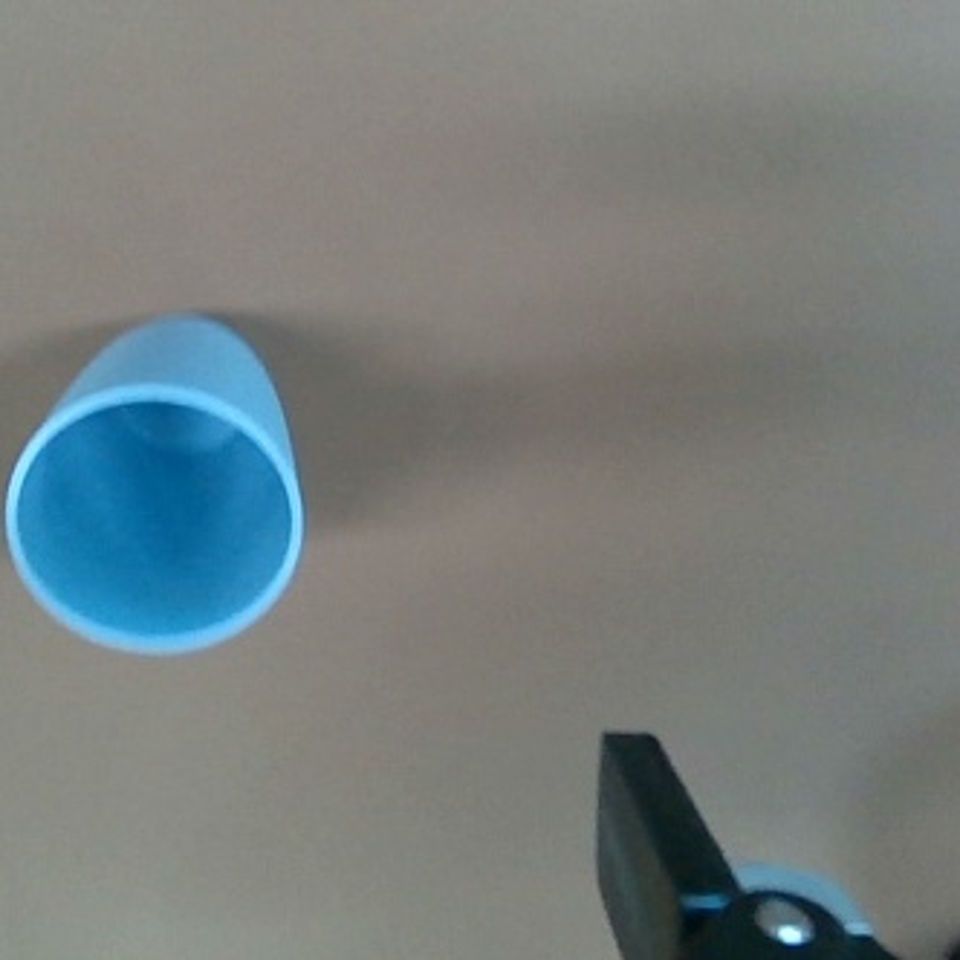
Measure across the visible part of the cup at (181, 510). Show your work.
Real span: about 8.1 cm
Endpoints: (64, 393), (272, 602)
Span in pixels = sqrt((272 - 64)^2 + (602 - 393)^2) = 295 px
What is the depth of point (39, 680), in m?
0.430
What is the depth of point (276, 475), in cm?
35.4
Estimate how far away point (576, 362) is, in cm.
40.3
